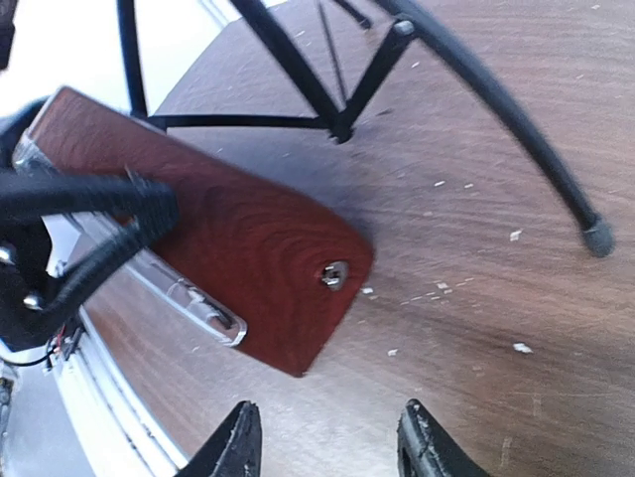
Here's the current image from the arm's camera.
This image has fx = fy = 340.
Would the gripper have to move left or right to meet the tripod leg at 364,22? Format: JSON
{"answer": "right"}

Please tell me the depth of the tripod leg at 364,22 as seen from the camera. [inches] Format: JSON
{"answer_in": 14.5}

